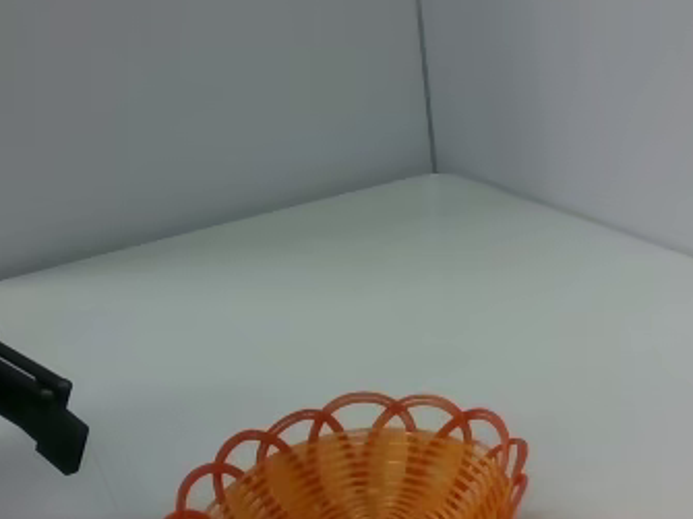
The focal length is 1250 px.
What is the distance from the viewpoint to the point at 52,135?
889mm

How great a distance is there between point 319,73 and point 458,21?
0.109 m

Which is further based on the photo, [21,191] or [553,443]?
[21,191]

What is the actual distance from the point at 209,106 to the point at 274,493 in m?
0.487

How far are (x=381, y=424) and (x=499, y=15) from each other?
443 mm

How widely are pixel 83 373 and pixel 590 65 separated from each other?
14.53 inches

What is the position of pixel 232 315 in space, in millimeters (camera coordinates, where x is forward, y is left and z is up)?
(764, 70, -34)

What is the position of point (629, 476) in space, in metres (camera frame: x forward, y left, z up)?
(0.534, -0.117, -0.091)

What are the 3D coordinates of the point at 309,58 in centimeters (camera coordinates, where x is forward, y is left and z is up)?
(95.3, 2.8, 15.2)

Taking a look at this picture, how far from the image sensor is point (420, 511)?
502 millimetres

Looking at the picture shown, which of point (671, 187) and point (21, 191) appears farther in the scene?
point (21, 191)

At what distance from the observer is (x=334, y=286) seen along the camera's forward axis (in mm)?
790

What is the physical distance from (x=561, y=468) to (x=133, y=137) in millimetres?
478

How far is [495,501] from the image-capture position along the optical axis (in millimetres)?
482

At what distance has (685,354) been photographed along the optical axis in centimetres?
64.1

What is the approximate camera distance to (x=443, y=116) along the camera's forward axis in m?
0.994

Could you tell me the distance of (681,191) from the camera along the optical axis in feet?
2.495

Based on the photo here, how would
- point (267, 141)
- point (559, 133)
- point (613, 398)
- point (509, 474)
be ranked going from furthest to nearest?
point (267, 141), point (559, 133), point (613, 398), point (509, 474)

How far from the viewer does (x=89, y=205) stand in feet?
2.999

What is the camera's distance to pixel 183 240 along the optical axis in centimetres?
92.2

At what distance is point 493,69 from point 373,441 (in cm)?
45.4

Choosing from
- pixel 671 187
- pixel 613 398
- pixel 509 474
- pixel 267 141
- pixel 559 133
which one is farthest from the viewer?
pixel 267 141

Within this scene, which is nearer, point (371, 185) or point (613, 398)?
point (613, 398)
